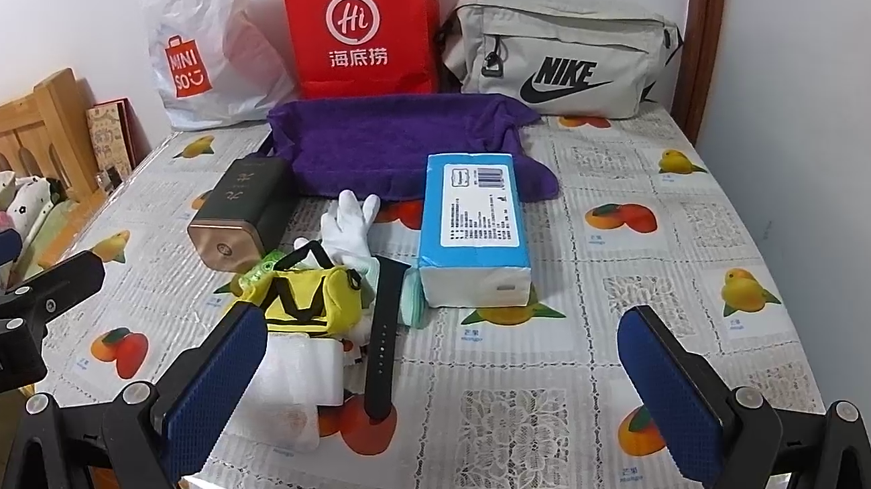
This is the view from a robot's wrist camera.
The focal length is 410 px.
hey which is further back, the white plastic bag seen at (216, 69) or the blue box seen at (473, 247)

The white plastic bag.

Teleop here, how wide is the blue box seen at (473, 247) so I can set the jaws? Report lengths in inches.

I'd say 3.4 in.

